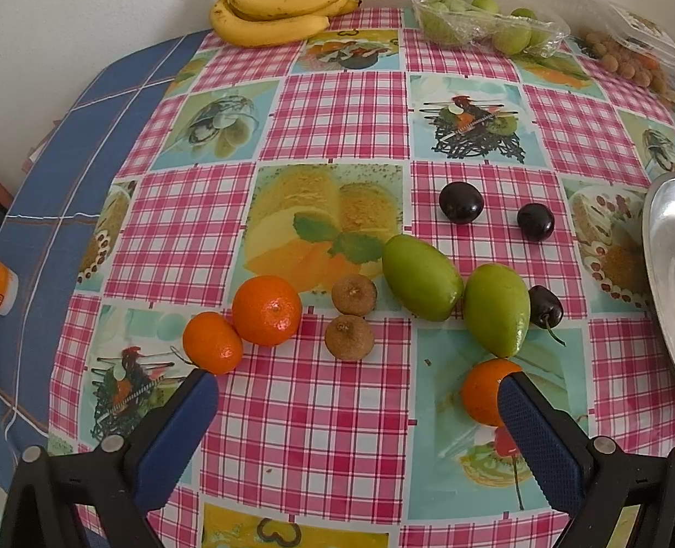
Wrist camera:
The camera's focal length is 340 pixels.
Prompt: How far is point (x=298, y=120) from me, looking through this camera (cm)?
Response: roughly 27.6 centimeters

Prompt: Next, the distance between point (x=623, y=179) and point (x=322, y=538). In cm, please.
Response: roughly 35.9 centimeters

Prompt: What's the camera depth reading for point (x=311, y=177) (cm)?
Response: roughly 24.5 centimeters

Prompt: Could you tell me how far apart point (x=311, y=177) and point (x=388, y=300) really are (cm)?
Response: roughly 11.1 centimeters

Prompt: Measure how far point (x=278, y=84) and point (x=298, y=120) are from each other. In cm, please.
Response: roughly 6.7 centimeters

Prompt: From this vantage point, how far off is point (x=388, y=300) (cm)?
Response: roughly 20.0 centimeters

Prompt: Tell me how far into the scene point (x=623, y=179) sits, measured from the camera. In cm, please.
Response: roughly 21.2 centimeters

